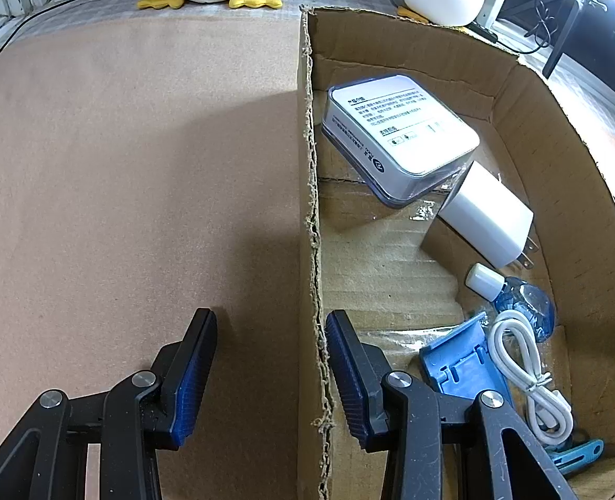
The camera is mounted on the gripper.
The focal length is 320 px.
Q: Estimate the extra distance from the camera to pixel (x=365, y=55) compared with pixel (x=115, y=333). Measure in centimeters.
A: 5.9 centimeters.
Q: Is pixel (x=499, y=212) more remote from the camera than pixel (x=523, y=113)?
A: No.
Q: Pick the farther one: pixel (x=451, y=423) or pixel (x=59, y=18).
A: Pixel (x=59, y=18).
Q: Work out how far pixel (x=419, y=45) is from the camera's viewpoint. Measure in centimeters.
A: 16.9 centimeters.
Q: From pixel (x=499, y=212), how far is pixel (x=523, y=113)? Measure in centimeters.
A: 10.4 centimeters.
